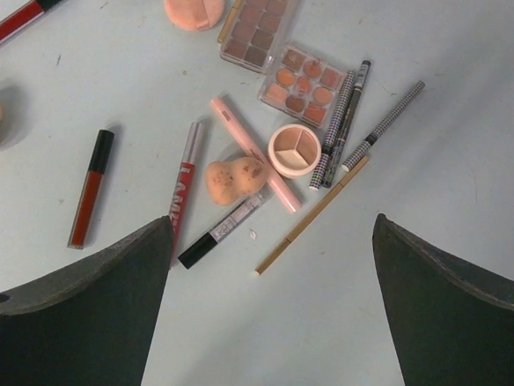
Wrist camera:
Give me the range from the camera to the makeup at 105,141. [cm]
About 33.1 centimetres
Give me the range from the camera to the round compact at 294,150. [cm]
About 35.2 centimetres
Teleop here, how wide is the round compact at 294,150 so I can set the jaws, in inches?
About 2.0 inches
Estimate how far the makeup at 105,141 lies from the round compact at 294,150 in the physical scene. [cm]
About 16.8 centimetres
